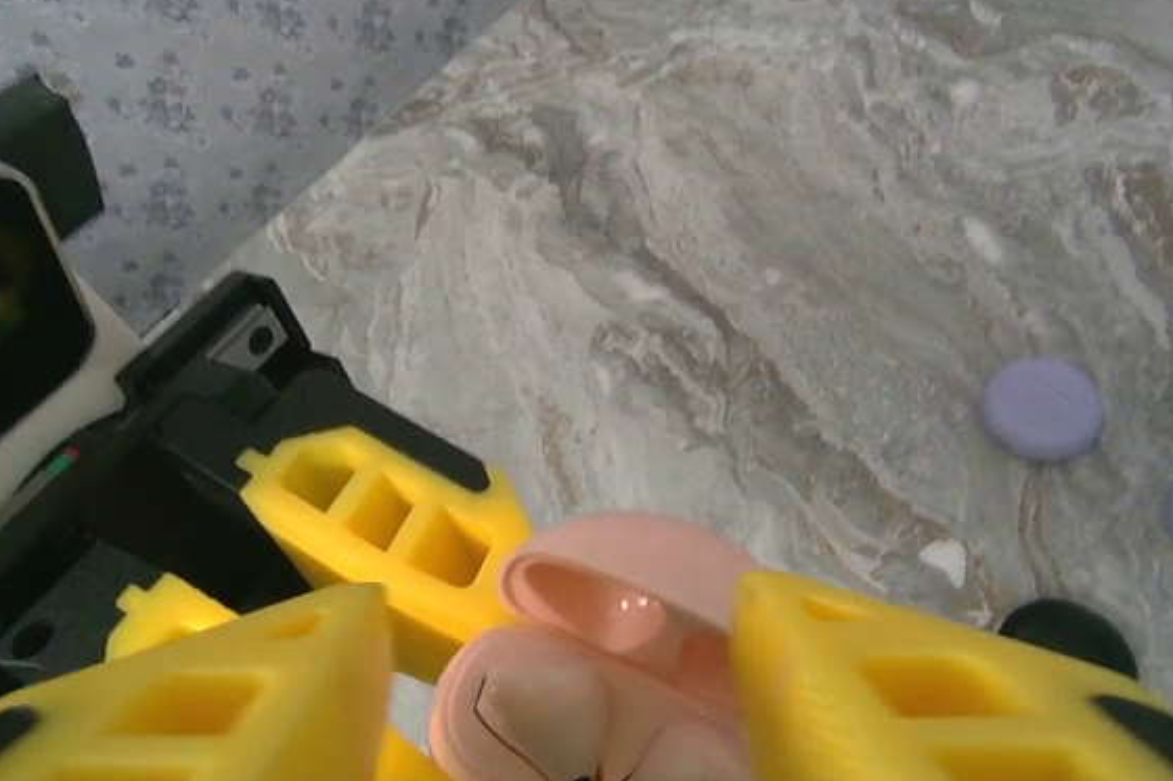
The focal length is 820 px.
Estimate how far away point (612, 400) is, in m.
0.476
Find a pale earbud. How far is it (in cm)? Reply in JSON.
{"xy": [545, 710], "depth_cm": 10.3}
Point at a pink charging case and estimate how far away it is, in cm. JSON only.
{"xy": [625, 595], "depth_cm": 10.7}
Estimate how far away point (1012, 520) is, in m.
0.373
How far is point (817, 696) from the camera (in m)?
0.068
